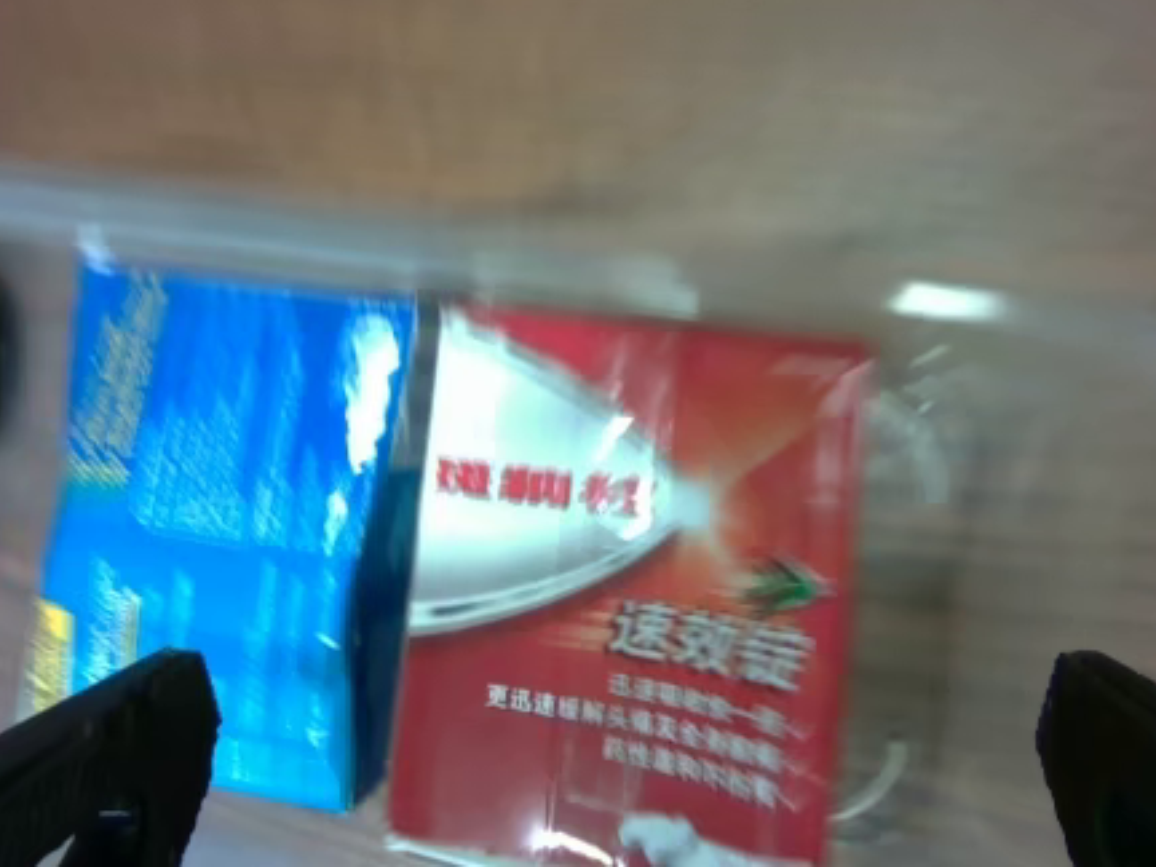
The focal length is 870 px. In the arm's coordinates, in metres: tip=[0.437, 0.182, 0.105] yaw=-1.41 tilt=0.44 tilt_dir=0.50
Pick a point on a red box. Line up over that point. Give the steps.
Red box: at (619, 697)
Going straight down, the gripper lands at: (654, 608)
Gap right in the image ≈ -0.005 m
Gap up in the image ≈ -0.014 m
Image right, in the arm's axes = (cos(yaw), sin(yaw)) = (cos(-1.41), sin(-1.41)) = (0.160, -0.987)
Image up, in the arm's axes = (-sin(yaw), cos(yaw)) = (0.987, 0.160)
Move = gap right × image right + gap up × image up = -0.005 × (0.160, -0.987) + (-0.014) × (0.987, 0.160) = (-0.015, 0.003) m
Goal = tip + move = (0.437, 0.182) + (-0.015, 0.003) = (0.422, 0.185) m
Distance to move = √((-0.015)² + 0.003²) = 0.015 m
Lined up to begin with (within 0.02 m)? 0.015 < 0.02, so yes
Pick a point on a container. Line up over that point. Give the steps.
Container: at (1079, 488)
Going straight down, the gripper lands at: (654, 608)
Gap right in the image ≈ 0.086 m
Gap up in the image ≈ 0.010 m
Image right, in the arm's axes = (cos(yaw), sin(yaw)) = (cos(-1.41), sin(-1.41)) = (0.160, -0.987)
Image up, in the arm's axes = (-sin(yaw), cos(yaw)) = (0.987, 0.160)
Move = gap right × image right + gap up × image up = 0.086 × (0.160, -0.987) + 0.010 × (0.987, 0.160) = (0.024, -0.083) m
Goal = tip + move = (0.437, 0.182) + (0.024, -0.083) = (0.461, 0.099) m
Distance to move = √(0.024² + (-0.083)²) = 0.086 m
Lined up to begin with (within 0.02 m)? 0.086 ≥ 0.02, so no
